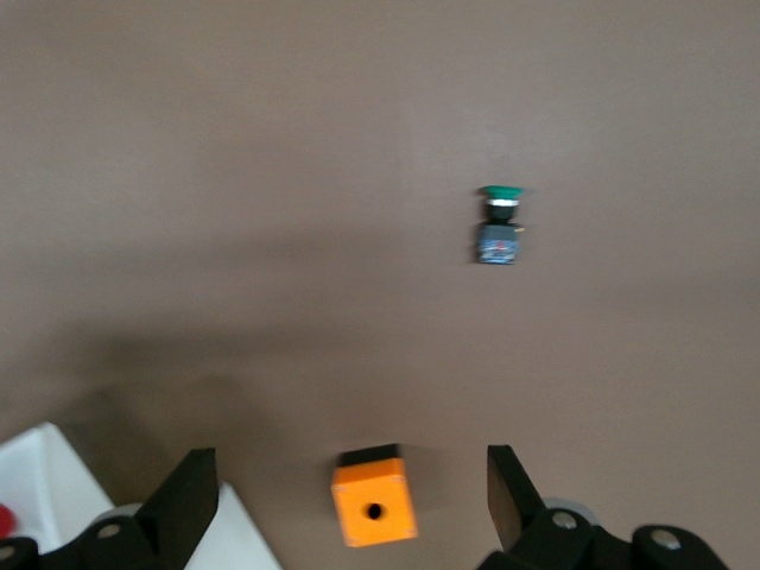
<question>Robot, how far up or down in your own frame do you need to shift to line up with the orange box at (374, 508)?</question>
<answer>21.8 centimetres down.</answer>
<question>Is the green-capped button at (500, 227) leftwards compared to the claw? Return a boolean.</question>
<answer>False</answer>
<question>The green-capped button at (500, 227) — how far ahead of the fingertips along the approach axis?</question>
<answer>31.0 centimetres.</answer>
<question>What's the horizontal offset of the orange box at (374, 508) from the tool tip in this view?</question>
<answer>0.5 centimetres to the right.</answer>
<question>How much should the hand move up or down, in its own frame, to line up with the green-capped button at (500, 227)?</question>
<answer>8.4 centimetres up.</answer>
<question>Does the TCP fall short of the orange box at (374, 508) after 49 centimetres along its heading? Return a boolean.</question>
<answer>False</answer>
